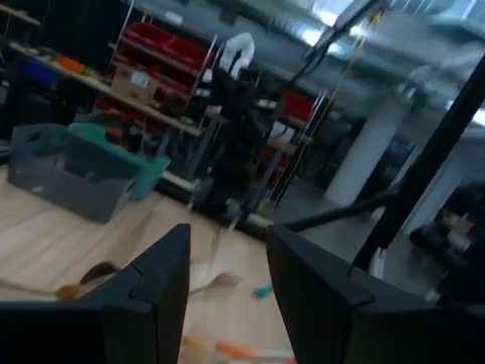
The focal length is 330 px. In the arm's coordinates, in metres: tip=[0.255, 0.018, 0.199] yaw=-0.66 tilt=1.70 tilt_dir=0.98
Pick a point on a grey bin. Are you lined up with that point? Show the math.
Grey bin: at (92, 193)
Spot straight below the gripper: below the image
Offset right in the image ≈ -0.126 m
Offset up in the image ≈ 0.376 m
Image right, in the arm's axes = (cos(yaw), sin(yaw)) = (cos(-0.66), sin(-0.66)) = (0.790, -0.613)
Image up, in the arm's axes = (-sin(yaw), cos(yaw)) = (0.613, 0.790)
Move = offset right × image right + offset up × image up = -0.126 × (0.790, -0.613) + 0.376 × (0.613, 0.790) = (0.131, 0.374) m
Target = tip + move = (0.255, 0.018) + (0.131, 0.374) = (0.386, 0.392) m
Distance to move = √(0.131² + 0.374²) = 0.396 m
Lined up (within 0.02 m)? 0.396 ≥ 0.02, so no
